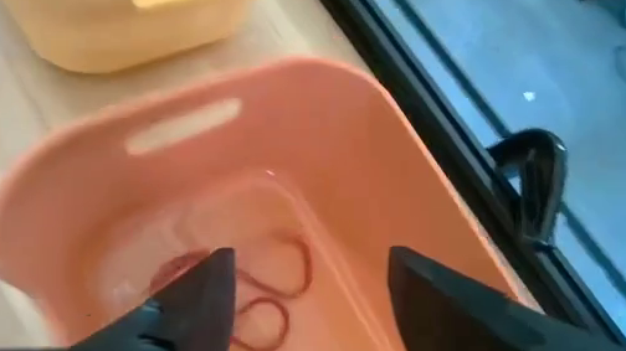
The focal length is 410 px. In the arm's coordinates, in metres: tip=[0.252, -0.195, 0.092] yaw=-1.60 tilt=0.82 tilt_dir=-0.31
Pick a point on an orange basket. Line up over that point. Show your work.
Orange basket: at (271, 164)
Spot straight below the gripper: (235, 315)
Error right in the image ≈ 0.013 m
Error up in the image ≈ 0.073 m
Image right, in the arm's axes = (cos(yaw), sin(yaw)) = (cos(-1.60), sin(-1.60)) = (-0.029, -1.000)
Image up, in the arm's axes = (-sin(yaw), cos(yaw)) = (1.000, -0.029)
Move = error right × image right + error up × image up = 0.013 × (-0.029, -1.000) + 0.073 × (1.000, -0.029) = (0.073, -0.015) m
Target = tip + move = (0.252, -0.195) + (0.073, -0.015) = (0.325, -0.210) m
Length of the move = √(0.073² + (-0.015)²) = 0.075 m
Lined up already (within 0.02 m)? 0.075 ≥ 0.02, so no
